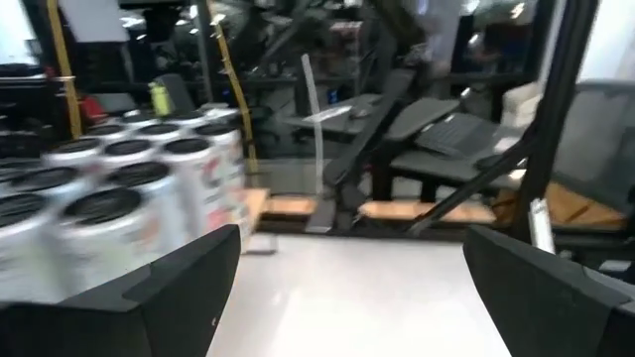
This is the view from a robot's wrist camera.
Query: 10 centimeters — is the cans at pixel (118, 193) closer than that to the camera?
Result: no
Query: Who is nearer to the camera, point (115, 211) or point (138, 66)?
Result: point (115, 211)
Query: Tell me how far into the scene point (566, 174) sits, measured from the camera. In cm, please. Round it.
Result: 119 centimeters
Query: Looking at this photo, what's the depth of point (151, 43), in cm? Round it.
Result: 271 centimeters
Query: please estimate depth for point (155, 314)
In cm, please. Round it.
Result: 6 centimeters
